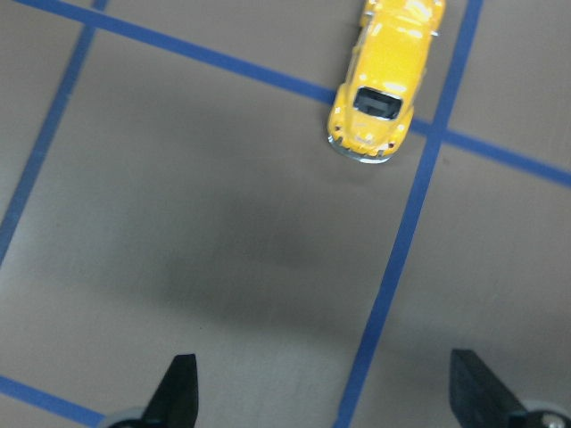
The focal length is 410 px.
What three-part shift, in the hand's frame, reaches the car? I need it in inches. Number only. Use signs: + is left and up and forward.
-1.5, 4.3, 4.2
